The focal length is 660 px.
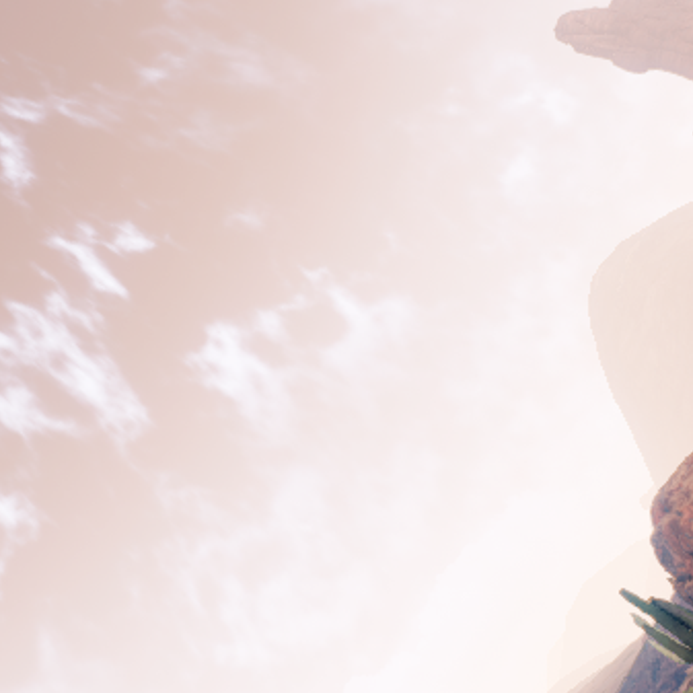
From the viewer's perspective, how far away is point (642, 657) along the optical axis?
205 ft

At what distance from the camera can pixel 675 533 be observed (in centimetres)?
2591

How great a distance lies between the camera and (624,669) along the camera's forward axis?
7739 centimetres

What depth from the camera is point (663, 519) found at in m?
26.8
